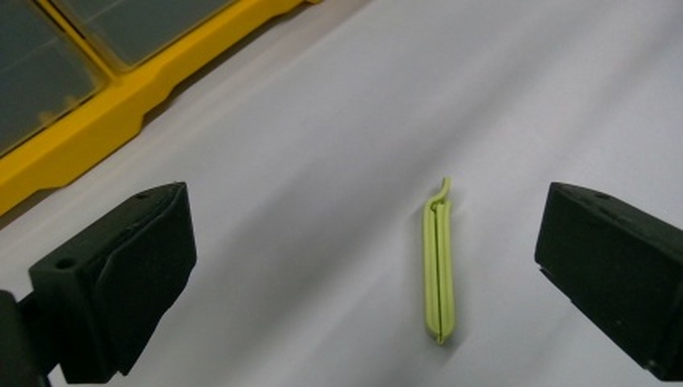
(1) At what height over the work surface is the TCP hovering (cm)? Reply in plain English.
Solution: The tips are 4.2 cm up.
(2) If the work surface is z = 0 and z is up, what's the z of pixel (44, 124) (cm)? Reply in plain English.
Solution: Its height is 2.6 cm.
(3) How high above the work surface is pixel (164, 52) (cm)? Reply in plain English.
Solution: It's 2.5 cm up.
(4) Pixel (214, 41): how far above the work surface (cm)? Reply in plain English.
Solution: It's 1.8 cm up.
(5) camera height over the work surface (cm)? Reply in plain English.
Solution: The camera is at 14.5 cm.
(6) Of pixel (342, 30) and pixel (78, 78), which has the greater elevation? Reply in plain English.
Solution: It's pixel (78, 78).
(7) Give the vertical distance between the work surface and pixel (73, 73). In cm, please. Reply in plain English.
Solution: Its height is 4.0 cm.
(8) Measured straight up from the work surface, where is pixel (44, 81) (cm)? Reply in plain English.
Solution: Its height is 4.3 cm.
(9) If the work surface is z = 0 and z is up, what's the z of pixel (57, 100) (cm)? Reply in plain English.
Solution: Its height is 3.3 cm.
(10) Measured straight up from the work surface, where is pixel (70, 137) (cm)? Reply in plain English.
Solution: It's 2.2 cm up.
